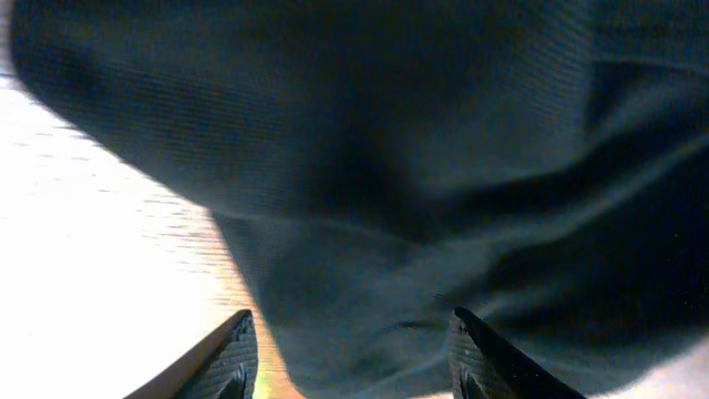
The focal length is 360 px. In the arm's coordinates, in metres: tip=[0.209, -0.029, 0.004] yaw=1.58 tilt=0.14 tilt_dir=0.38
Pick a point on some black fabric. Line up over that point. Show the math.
Black fabric: pixel (444, 147)
Going straight down, the gripper lands at: (349, 280)
Gap right in the picture ≈ 0.023 m
Gap up in the picture ≈ 0.044 m
Picture right, in the arm's axes = (cos(yaw), sin(yaw)) = (cos(1.58), sin(1.58)) = (-0.009, 1.000)
Picture up, in the arm's axes = (-sin(yaw), cos(yaw)) = (-1.000, -0.009)
Move = gap right × picture right + gap up × picture up = 0.023 × (-0.009, 1.000) + 0.044 × (-1.000, -0.009) = (-0.044, 0.023) m
New position = tip + move = (0.209, -0.029) + (-0.044, 0.023) = (0.165, -0.006) m
Length of the move = √((-0.044)² + 0.023²) = 0.050 m
Lined up before moving (within 0.02 m)? 0.050 ≥ 0.02, so no
